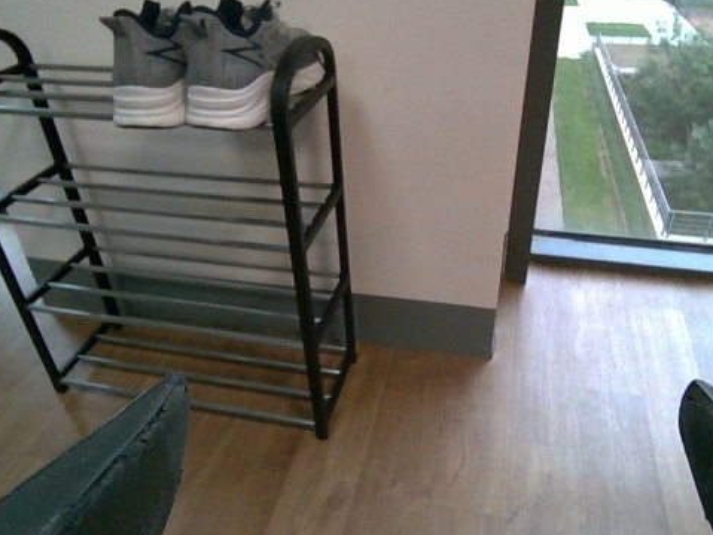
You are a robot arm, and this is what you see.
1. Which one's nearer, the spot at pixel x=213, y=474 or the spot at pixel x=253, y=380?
The spot at pixel x=213, y=474 is closest.
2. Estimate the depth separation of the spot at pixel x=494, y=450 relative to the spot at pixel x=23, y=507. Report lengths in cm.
Around 83.0 centimetres deeper.
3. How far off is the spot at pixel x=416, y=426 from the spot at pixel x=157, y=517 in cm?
Best guess: 89.6 centimetres.
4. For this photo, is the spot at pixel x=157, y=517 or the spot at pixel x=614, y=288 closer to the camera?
Looks like the spot at pixel x=157, y=517.
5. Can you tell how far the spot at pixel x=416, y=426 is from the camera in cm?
Depth: 95.1 centimetres.
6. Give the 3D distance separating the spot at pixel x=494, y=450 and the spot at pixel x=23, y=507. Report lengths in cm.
That's roughly 90.4 centimetres.
